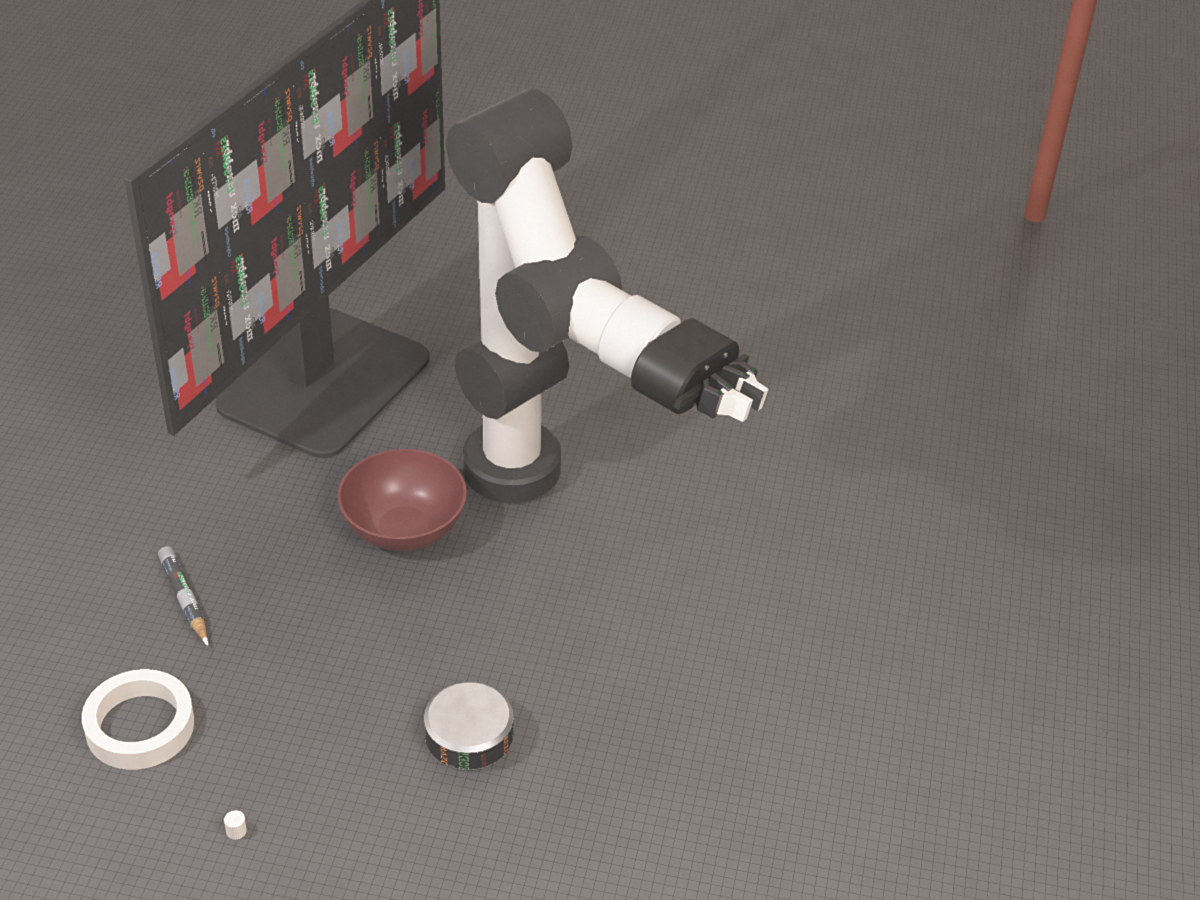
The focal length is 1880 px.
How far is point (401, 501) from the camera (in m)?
2.036
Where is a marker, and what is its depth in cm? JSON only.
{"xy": [183, 591], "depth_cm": 191.6}
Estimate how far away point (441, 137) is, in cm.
220.8
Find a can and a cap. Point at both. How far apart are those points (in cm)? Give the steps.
Can: at (468, 726), depth ≈ 177.7 cm
Cap: at (235, 825), depth ≈ 170.6 cm
Difference across the image ≈ 22.2 cm
Depth difference = 177.7 - 170.6 = 7.1 cm
Straight-line distance = √(difference across the image² + depth difference²) = √(22.2² + 7.1²) = 23.3 cm
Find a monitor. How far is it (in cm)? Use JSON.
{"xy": [293, 231], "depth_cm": 199.3}
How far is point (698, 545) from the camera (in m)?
2.009
